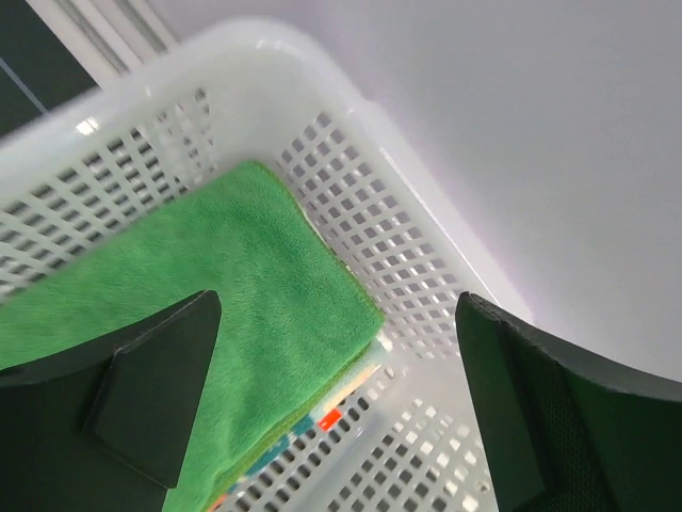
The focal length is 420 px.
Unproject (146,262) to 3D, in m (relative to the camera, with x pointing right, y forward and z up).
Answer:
(-0.097, 0.205, -0.004)

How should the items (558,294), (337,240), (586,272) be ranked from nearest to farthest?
1. (586,272)
2. (558,294)
3. (337,240)

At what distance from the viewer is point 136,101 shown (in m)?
0.15

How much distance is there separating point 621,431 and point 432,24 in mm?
143

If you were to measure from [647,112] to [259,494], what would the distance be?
10.56 inches

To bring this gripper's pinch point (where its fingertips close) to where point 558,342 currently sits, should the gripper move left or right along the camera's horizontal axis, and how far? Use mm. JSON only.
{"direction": "right", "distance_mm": 54}

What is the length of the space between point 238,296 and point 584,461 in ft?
0.58

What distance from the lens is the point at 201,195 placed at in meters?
0.22

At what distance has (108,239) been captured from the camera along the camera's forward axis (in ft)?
0.70

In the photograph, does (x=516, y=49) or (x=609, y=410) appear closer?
(x=609, y=410)

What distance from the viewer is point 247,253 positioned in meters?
0.22

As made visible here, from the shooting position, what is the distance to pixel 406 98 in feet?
0.61

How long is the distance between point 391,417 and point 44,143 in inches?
9.59

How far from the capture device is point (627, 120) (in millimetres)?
126

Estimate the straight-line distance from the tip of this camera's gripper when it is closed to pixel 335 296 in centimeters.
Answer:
8.9

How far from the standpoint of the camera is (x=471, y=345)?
136 mm

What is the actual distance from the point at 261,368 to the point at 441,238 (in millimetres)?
115

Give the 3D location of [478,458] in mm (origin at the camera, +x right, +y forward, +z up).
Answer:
(75, 229, -112)

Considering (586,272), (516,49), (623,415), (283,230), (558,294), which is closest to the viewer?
(623,415)

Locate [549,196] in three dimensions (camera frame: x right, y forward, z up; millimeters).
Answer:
(83, 167, 24)

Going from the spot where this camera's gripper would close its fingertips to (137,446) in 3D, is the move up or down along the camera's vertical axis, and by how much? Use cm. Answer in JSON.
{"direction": "down", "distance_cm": 2.4}

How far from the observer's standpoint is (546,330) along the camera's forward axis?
0.22m

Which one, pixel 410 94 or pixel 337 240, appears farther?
pixel 337 240

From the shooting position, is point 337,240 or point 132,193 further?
point 337,240

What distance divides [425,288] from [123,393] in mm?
177

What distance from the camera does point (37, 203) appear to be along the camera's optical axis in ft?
0.51

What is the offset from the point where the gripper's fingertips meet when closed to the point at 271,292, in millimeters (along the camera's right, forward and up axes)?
(-36, 77, -2)
